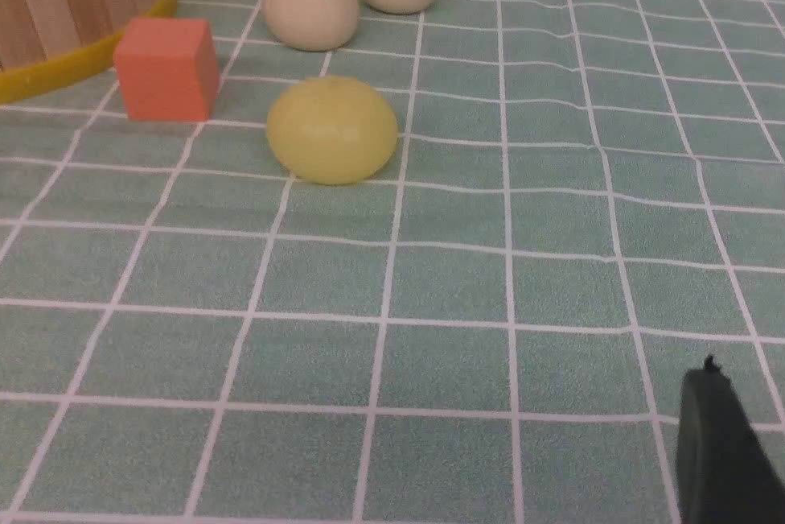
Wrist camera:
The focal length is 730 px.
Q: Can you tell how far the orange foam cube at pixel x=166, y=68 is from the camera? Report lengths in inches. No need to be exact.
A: 13 inches.
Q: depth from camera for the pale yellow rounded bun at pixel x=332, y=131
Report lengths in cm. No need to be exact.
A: The depth is 31 centimetres.
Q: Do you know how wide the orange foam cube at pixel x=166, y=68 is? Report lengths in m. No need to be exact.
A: Roughly 0.05 metres.
